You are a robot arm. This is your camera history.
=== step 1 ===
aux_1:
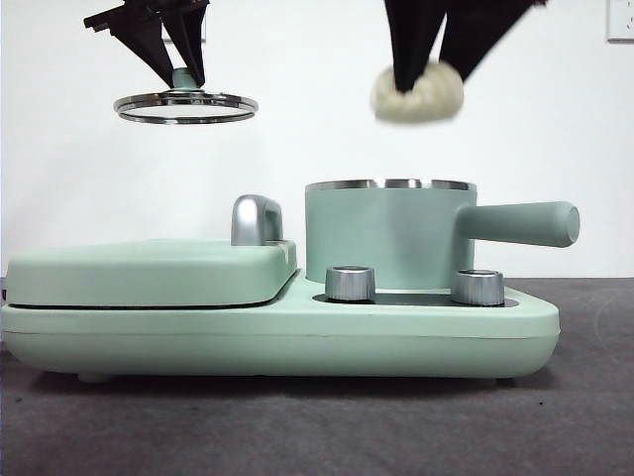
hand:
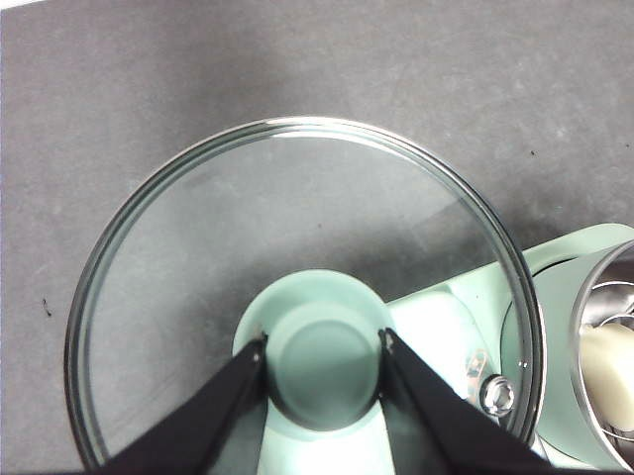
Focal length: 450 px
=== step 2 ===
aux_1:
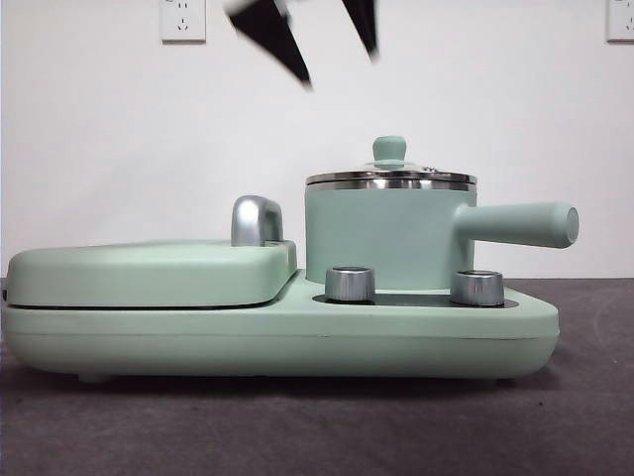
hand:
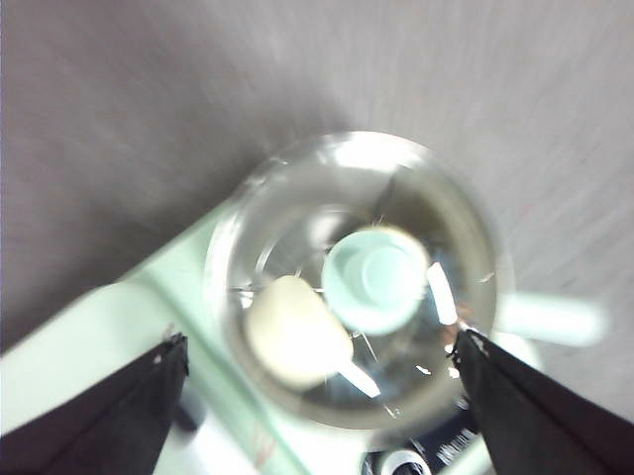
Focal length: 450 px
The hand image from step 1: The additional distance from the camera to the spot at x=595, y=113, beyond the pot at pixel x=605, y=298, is 5 in.
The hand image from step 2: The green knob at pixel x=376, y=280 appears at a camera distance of 7 in.
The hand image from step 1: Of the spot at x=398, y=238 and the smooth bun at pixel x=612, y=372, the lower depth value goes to the smooth bun at pixel x=612, y=372.
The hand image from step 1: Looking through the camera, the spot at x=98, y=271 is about 6 in away.
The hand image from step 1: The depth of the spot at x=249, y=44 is 17 in.
